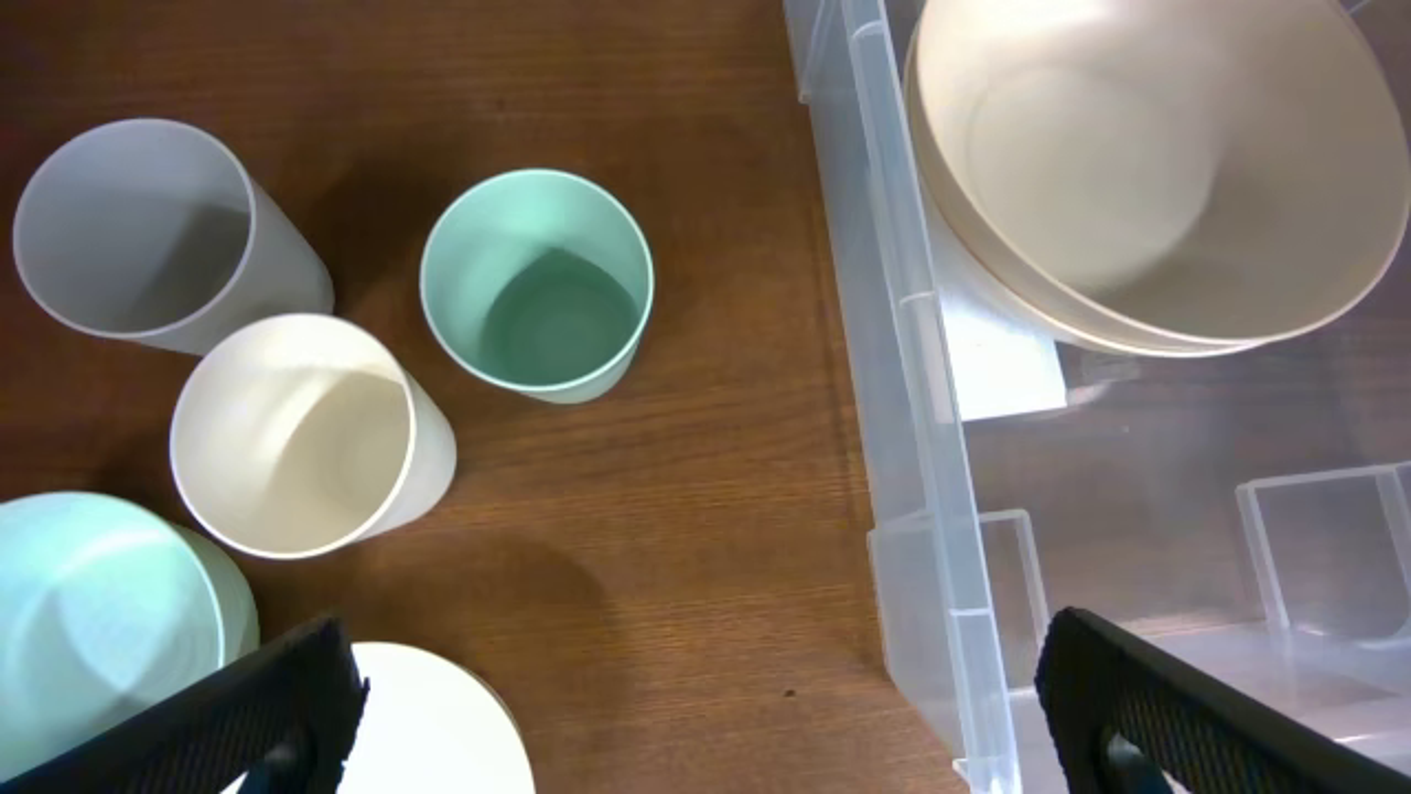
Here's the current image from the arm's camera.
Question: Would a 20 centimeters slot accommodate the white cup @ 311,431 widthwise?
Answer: Yes.

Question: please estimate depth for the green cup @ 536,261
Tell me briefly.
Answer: The green cup @ 536,261 lies at roughly 299 millimeters from the camera.

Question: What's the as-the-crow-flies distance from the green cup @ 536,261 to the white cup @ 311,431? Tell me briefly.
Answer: The straight-line distance between the green cup @ 536,261 and the white cup @ 311,431 is 114 millimeters.

